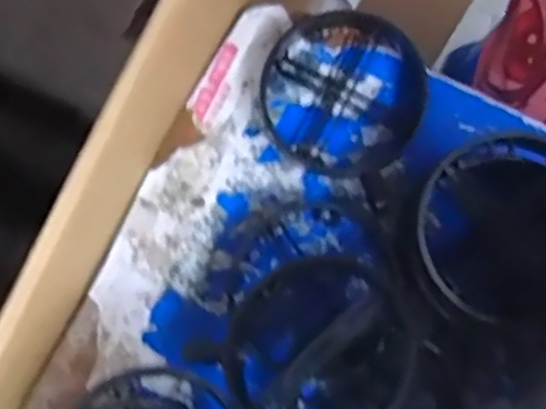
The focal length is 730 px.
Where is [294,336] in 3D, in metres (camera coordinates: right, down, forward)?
(0.013, 0.078, 0.437)

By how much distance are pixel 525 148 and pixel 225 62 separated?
0.623ft

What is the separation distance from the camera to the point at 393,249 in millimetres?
434

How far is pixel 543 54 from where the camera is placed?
0.50 m

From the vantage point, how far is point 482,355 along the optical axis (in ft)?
1.31

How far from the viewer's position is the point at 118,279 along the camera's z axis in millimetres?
448

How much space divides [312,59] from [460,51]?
764 mm

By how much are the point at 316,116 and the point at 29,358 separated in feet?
0.72

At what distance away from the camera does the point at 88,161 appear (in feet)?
1.27

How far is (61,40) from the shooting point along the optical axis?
88.9cm

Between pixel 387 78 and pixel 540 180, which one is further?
pixel 387 78

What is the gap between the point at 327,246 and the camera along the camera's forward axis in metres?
0.45

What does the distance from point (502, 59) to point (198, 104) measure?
0.23 meters

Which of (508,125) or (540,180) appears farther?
(508,125)

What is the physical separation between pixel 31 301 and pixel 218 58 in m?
0.18

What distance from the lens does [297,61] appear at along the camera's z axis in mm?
457

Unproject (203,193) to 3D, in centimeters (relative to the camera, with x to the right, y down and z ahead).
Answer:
(-4.3, -0.7, 45.4)

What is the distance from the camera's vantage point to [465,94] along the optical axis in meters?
0.45

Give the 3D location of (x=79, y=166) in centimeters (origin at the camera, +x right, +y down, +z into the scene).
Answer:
(-10.1, -2.0, 38.5)

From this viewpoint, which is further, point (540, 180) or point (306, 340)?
point (306, 340)

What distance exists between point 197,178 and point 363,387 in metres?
0.16
